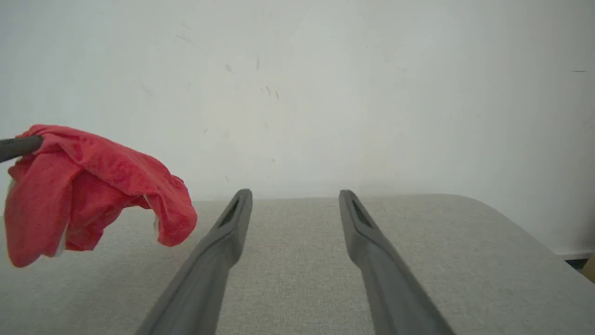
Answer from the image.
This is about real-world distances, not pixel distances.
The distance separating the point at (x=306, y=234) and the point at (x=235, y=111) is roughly 333 mm.
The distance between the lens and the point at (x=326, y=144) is 552 mm.
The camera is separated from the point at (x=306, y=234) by 338 mm.
